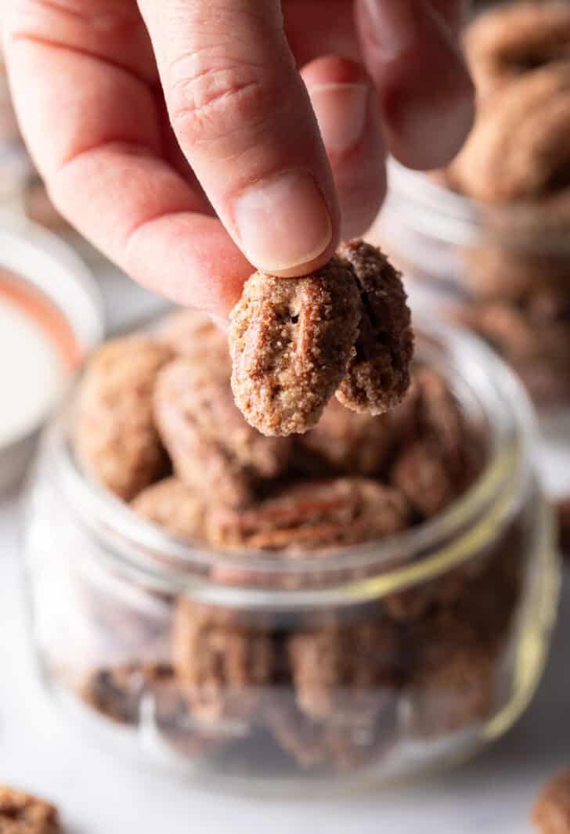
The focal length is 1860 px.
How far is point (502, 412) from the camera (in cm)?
35.9
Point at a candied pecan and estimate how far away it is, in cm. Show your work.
Position in the image: (315, 516)
Opposite edges: (210, 531), (406, 504)
Span in the image = √((406 - 210)² + (531 - 504)²) = 198 px
True span ≈ 3.5 cm
Distance = focal length × true span / span in the image = 1860 × 3.5 / 198 = 32.9 cm
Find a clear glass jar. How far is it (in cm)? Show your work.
Position in the image: (303, 619)
Opposite edges: (41, 656), (557, 586)
Span in the image = √((557 - 41)² + (656 - 586)²) = 521 px
True span ≈ 9.4 cm
Distance = focal length × true span / span in the image = 1860 × 9.4 / 521 = 33.6 cm
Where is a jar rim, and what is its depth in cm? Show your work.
Position in the image: (380, 555)
Opposite edges: (117, 565), (528, 459)
Span in the image = √((528 - 117)² + (565 - 459)²) = 424 px
True span ≈ 7.6 cm
Distance = focal length × true span / span in the image = 1860 × 7.6 / 424 = 33.3 cm
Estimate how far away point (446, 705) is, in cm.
33.9
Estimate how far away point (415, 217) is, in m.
0.423
